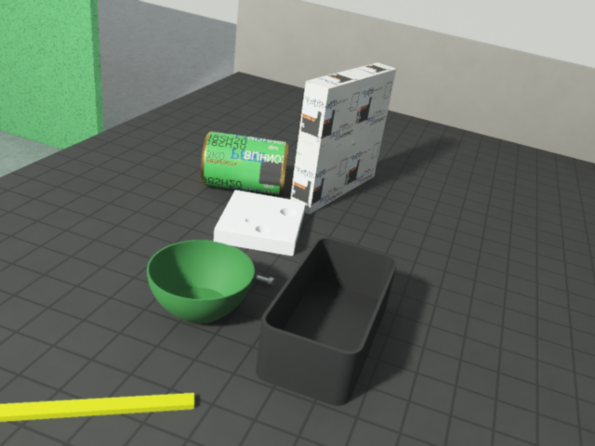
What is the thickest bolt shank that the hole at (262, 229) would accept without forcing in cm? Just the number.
2
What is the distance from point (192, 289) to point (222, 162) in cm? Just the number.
22
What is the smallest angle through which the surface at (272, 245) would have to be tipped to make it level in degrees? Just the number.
90
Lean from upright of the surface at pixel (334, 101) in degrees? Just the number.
0
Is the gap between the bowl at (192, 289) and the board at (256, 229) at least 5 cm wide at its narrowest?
Yes.
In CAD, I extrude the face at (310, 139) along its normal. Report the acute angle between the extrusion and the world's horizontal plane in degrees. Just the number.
0
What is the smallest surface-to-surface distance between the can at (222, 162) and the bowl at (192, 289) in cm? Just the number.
18
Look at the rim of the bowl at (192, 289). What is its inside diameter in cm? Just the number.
10
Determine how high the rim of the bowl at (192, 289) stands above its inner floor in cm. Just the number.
4
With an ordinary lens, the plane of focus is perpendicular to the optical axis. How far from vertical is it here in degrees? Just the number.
30
